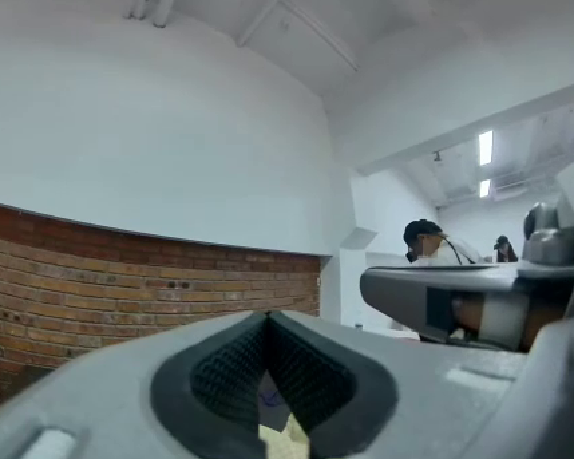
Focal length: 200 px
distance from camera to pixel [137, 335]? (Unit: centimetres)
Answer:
76.5 cm
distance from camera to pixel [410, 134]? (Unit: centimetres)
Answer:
131.9 cm
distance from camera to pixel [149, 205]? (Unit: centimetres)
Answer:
77.5 cm
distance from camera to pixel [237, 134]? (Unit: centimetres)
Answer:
114.6 cm
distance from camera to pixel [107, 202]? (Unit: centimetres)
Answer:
65.3 cm
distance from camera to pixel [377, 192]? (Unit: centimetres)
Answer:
248.3 cm
